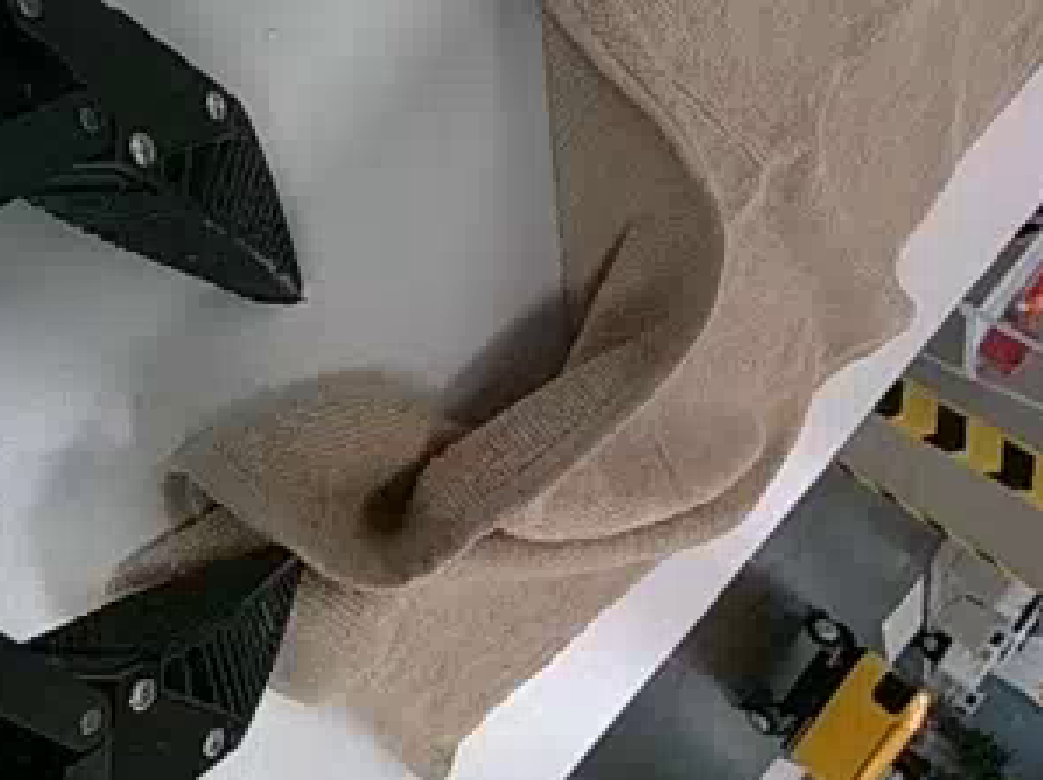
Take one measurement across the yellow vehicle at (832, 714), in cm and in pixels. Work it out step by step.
Actual size ≈ 69.7 cm
Edge pixels: (796, 761), (876, 660)
Apparent size = √((876 − 796)² + (761 − 660)²) = 129 px
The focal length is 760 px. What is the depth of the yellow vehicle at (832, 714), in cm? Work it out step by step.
Distance from the camera = focal length × actual size / apparent size = 760 × 69.7 / 129 = 410.6 cm
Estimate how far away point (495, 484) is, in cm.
22.8
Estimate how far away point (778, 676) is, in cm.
453.1
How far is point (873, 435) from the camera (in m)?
2.414
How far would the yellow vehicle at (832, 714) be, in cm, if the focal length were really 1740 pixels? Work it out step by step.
Distance from the camera = focal length × actual size / apparent size = 1740 × 69.7 / 129 = 940.1 cm
